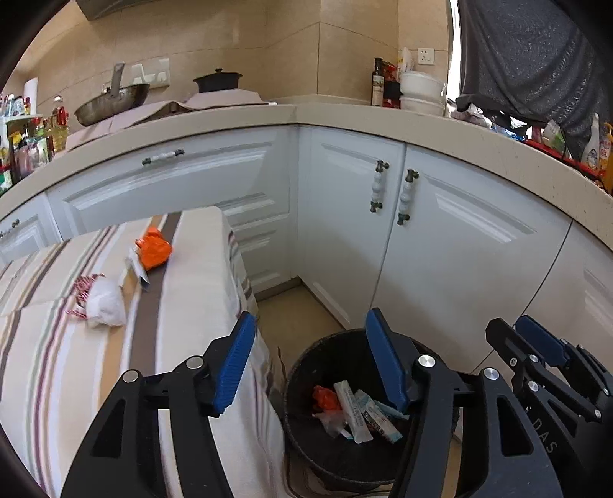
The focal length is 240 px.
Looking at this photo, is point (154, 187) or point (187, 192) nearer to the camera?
point (154, 187)

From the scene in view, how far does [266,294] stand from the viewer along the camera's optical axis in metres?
0.989

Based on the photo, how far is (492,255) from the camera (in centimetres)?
31.2

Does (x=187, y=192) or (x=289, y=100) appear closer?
(x=187, y=192)

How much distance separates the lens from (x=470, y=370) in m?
0.390

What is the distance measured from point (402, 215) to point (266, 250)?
1.812 feet

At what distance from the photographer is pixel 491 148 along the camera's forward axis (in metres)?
0.235

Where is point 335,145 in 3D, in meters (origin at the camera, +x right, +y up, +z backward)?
(0.066, 0.292, -0.562)

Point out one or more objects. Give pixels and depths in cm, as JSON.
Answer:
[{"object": "small flat packet", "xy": [139, 270], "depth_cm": 20.6}]

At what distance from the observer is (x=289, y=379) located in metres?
0.307

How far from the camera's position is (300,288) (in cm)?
107.8

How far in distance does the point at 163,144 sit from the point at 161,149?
0.013 metres

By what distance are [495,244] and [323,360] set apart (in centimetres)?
35.8

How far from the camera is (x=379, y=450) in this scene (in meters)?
0.288

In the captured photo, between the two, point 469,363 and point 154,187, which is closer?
point 469,363

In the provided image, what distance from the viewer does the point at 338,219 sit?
66.0 cm

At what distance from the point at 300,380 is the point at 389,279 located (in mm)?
335

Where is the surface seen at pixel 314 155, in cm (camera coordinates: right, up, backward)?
(1.4, 30.1, -64.9)
